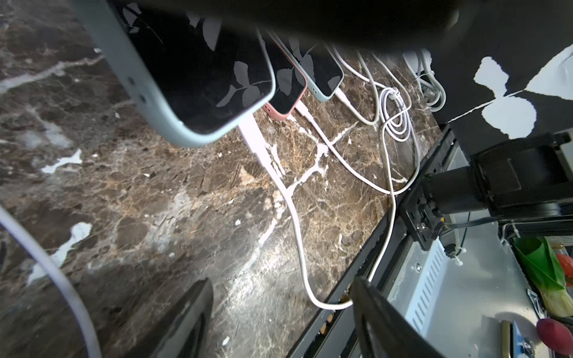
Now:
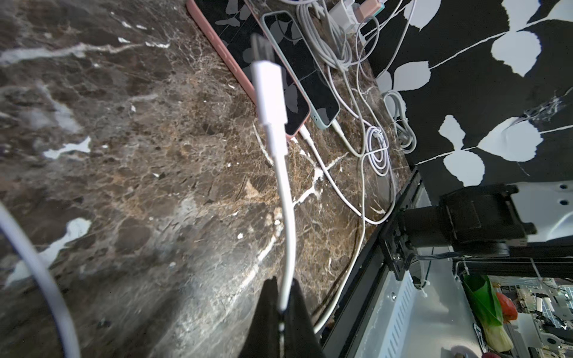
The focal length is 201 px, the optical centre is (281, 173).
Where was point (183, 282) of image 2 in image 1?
[184, 270]
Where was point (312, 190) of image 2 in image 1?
[316, 167]
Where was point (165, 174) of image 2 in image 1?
[155, 172]
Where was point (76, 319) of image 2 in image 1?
[90, 307]
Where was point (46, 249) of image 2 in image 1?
[56, 251]
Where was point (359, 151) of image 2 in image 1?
[372, 118]
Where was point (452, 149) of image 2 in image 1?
[492, 97]
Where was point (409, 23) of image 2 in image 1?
out of view
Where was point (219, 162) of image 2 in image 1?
[210, 154]
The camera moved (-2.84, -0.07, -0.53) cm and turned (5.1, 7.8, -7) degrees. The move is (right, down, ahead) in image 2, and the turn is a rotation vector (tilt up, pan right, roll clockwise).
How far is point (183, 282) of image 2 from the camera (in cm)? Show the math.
In image 1: (184, 270)
Lens distortion: small, but non-square pixels can throw off triangulation
Depth ≈ 12.0 cm
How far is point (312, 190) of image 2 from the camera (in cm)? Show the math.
In image 1: (316, 167)
Lens distortion: small
With the camera's turn undone = (316, 167) rotated by (-5.1, -7.8, 7) degrees = (288, 187)
Disparity in x = 288 - 312 = -24 px
Pixels from centre = 288 - 281 = 7 px
Depth = (focal length * move right - pixels from centre * move ahead) / disparity = (201 * (-2.84) - 7 * (-0.53)) / (-24) = (-570.84 - (-3.71)) / (-24) = -567.13 / (-24) = 23.6 cm
